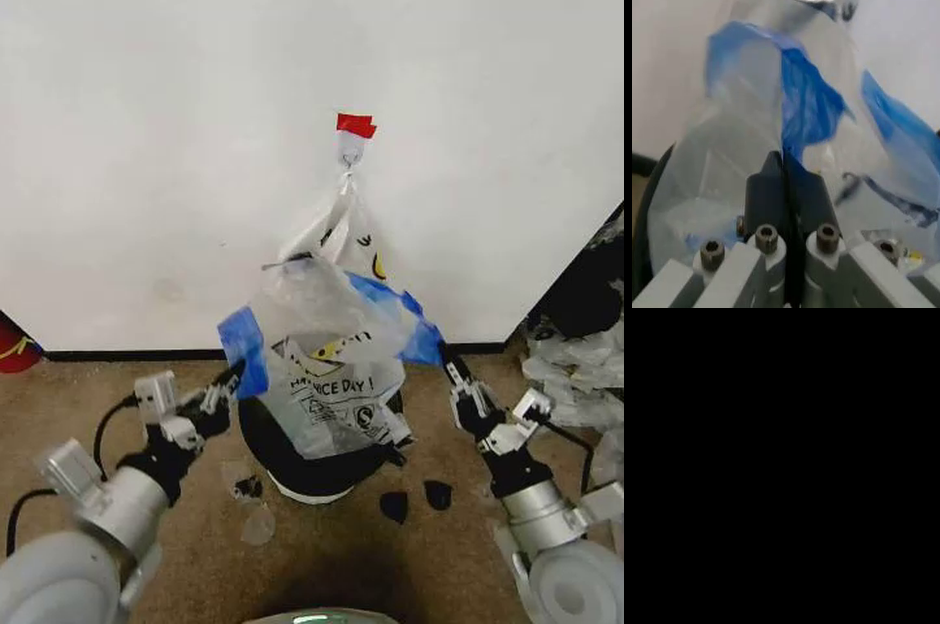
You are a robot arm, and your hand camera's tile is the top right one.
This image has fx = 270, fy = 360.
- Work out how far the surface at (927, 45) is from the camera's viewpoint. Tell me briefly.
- The surface at (927, 45) sits about 57.9 cm away.
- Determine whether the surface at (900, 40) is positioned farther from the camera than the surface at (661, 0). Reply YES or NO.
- YES.
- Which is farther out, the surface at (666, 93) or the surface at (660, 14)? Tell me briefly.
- The surface at (666, 93), by depth.
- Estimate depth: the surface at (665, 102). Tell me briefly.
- Its depth is about 51.1 cm.
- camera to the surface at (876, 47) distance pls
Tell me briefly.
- Looks like 55.2 cm.
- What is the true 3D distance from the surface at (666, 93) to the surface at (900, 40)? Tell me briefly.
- Roughly 46.5 cm.
